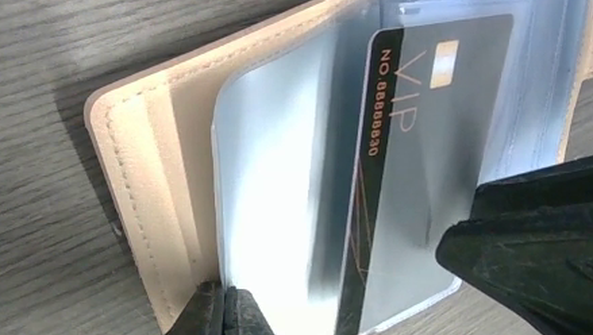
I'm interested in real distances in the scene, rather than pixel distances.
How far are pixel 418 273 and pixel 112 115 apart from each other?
0.113 meters

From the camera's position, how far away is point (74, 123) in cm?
11.4

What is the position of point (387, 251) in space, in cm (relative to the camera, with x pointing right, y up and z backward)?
(2.6, -2.5, -17.3)

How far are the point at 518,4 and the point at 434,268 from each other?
81mm

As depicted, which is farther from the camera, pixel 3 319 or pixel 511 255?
pixel 511 255

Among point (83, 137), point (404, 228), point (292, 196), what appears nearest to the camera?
point (83, 137)

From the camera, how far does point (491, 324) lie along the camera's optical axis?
0.253 m

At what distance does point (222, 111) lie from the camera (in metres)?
0.128

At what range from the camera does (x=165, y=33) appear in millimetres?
119

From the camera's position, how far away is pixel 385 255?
0.568 ft

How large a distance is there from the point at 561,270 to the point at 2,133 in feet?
0.431

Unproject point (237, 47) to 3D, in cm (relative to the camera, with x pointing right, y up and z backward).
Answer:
(-1.3, 2.5, -12.7)

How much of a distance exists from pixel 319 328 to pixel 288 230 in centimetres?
4.2

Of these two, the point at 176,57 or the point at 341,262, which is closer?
the point at 176,57

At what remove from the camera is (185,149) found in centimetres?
12.7

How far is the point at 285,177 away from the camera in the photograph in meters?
0.145

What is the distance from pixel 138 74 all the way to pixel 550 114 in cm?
13.8

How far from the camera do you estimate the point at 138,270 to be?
0.132 meters

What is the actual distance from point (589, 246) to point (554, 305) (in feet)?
0.076

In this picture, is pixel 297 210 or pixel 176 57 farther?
pixel 297 210

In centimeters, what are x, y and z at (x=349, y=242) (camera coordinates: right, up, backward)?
(1.4, -2.1, -16.4)

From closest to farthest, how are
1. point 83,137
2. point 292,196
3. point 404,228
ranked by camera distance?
1. point 83,137
2. point 292,196
3. point 404,228

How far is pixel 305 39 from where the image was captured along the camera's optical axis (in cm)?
13.6
